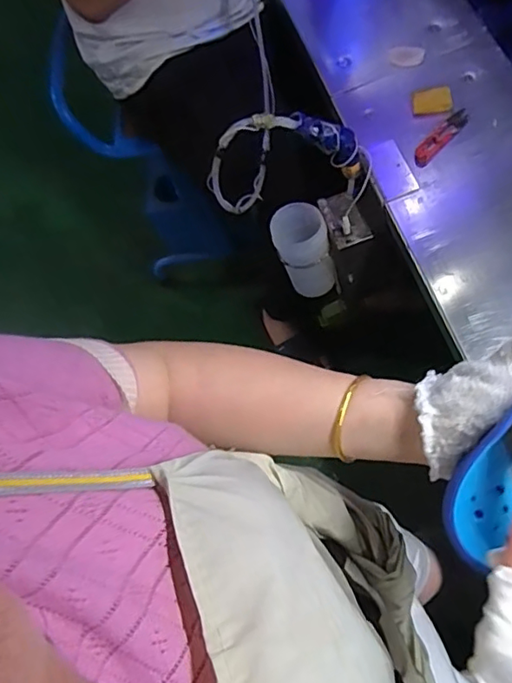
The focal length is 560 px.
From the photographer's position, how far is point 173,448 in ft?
1.00

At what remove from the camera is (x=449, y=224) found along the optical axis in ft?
2.19

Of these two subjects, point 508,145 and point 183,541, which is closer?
point 183,541

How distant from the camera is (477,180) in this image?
67.0 cm

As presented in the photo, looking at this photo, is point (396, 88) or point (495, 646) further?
point (396, 88)

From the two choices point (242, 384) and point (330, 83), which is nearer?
point (242, 384)

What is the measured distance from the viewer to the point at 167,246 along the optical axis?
57.82 inches

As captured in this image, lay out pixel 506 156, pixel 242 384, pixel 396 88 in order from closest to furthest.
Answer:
1. pixel 242 384
2. pixel 506 156
3. pixel 396 88

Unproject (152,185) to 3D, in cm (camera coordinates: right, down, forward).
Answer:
(-22.1, -34.9, 132.7)

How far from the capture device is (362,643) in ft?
0.91

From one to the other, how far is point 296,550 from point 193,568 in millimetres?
59

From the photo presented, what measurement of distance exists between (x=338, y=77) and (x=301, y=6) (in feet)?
0.74

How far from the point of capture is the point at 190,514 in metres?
0.26

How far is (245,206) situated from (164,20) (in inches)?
15.95

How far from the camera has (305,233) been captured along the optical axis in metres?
0.76

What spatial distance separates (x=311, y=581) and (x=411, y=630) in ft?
0.71

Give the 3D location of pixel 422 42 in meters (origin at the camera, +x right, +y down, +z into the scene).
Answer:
(0.240, -0.423, 0.777)

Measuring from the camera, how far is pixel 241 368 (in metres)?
0.39

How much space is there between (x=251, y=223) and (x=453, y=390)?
3.416 feet

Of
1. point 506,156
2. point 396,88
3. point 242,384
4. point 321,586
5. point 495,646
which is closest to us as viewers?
point 495,646

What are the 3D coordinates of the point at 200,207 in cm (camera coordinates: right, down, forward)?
(-11.5, -29.9, 130.8)

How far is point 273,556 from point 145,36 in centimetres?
93.1

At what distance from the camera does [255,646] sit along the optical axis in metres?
0.23
